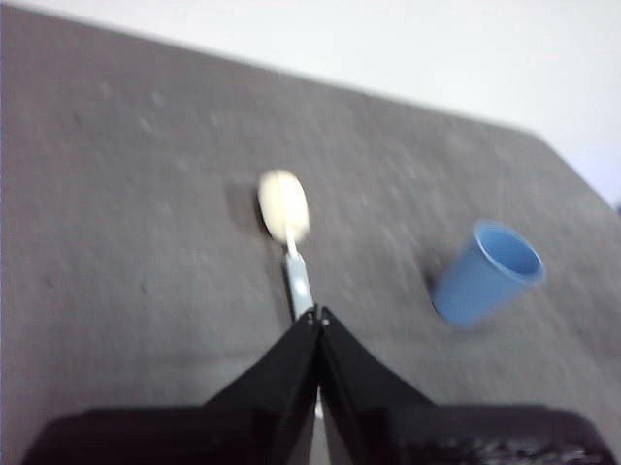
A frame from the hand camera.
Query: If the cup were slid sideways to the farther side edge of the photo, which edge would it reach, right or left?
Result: left
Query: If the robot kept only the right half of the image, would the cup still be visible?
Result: yes
